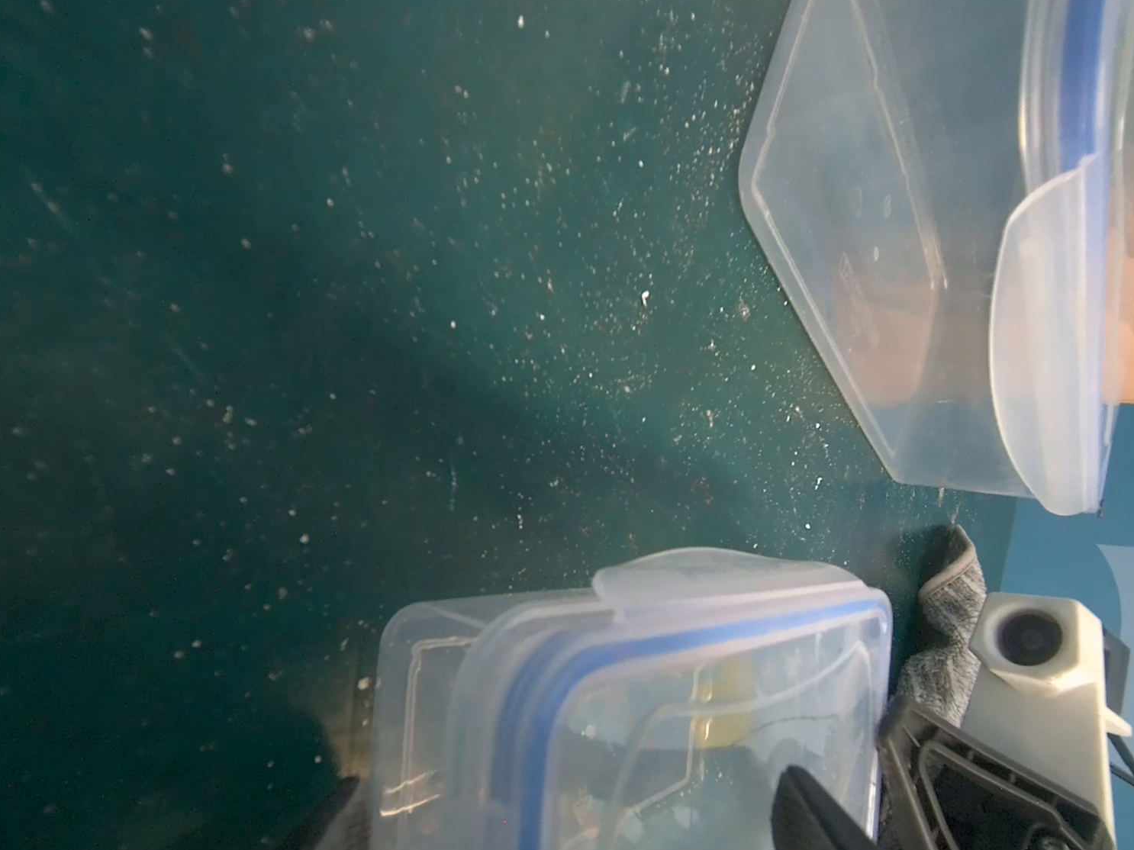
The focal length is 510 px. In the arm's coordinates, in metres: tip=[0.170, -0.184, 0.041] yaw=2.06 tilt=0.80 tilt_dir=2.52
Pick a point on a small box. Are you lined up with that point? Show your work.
Small box: pixel (403, 677)
Where the gripper would land if it went straight down: (476, 710)
Error right in the picture ≈ -0.018 m
Error up in the picture ≈ 0.014 m
Picture right, in the arm's axes = (cos(yaw), sin(yaw)) = (cos(2.06), sin(2.06)) = (-0.470, 0.883)
Picture up, in the arm's axes = (-sin(yaw), cos(yaw)) = (-0.883, -0.470)
Move = error right × picture right + error up × picture up = -0.018 × (-0.470, 0.883) + 0.014 × (-0.883, -0.470) = (-0.004, -0.022) m
Goal = tip + move = (0.170, -0.184) + (-0.004, -0.022) = (0.166, -0.206) m
Distance to move = √((-0.004)² + (-0.022)²) = 0.022 m
Lined up (within 0.02 m)? 0.022 ≥ 0.02, so no
